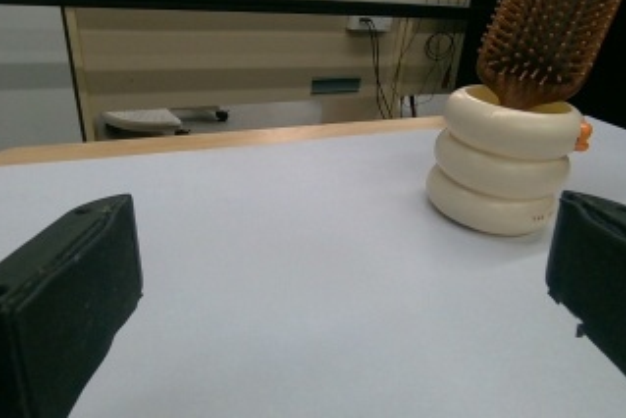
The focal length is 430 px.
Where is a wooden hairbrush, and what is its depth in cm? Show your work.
Position in the image: (560, 0)
Edge pixels: (498, 1), (599, 45)
Apparent size = √((599 − 498)² + (45 − 1)²) = 110 px
Actual size ≈ 8.4 cm
Distance = focal length × actual size ÷ apparent size = 430 × 8.4 ÷ 110 = 32.8 cm
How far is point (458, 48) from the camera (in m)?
1.79
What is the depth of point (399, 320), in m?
0.25
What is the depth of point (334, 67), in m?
1.63
